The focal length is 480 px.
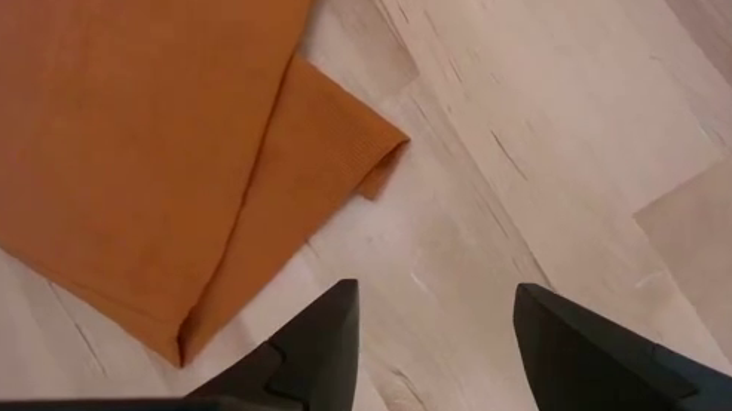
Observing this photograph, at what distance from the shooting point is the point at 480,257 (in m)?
0.22

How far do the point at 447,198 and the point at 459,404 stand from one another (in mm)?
94

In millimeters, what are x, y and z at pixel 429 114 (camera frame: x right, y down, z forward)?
(30, -43, 228)

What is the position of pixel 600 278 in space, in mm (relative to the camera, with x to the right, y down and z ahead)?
(104, 32, 208)

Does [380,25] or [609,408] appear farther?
[380,25]

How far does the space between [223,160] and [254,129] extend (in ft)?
0.07

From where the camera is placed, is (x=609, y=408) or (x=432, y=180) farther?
(x=432, y=180)

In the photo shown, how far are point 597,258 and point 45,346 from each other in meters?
0.28

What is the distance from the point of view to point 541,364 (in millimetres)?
91

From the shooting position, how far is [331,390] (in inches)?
2.88

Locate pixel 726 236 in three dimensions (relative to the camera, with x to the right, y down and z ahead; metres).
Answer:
(0.157, 0.013, 0.201)

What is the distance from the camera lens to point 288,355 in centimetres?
6.9

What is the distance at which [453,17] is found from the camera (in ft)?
0.76

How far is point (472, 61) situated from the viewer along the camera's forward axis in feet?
0.74

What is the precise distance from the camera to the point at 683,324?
20.0 centimetres

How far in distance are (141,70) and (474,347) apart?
0.702 feet

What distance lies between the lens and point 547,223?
0.21 m

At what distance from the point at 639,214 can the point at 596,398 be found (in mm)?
162

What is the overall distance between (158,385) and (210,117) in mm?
134

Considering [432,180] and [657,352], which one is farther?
[432,180]

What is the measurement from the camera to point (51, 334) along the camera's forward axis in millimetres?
250
